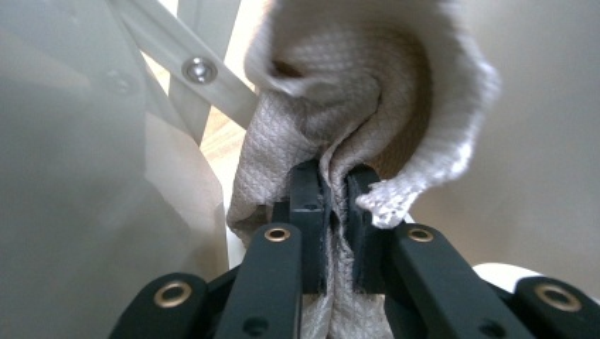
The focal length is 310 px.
The depth of the spot at (585, 130) exceeds that of the spot at (360, 243) by 0.11 meters.
In the comparison between the spot at (562, 260) and the spot at (330, 245), the closer to the camera is the spot at (330, 245).
The distance from the camera to the spot at (396, 267) is 0.07 meters.
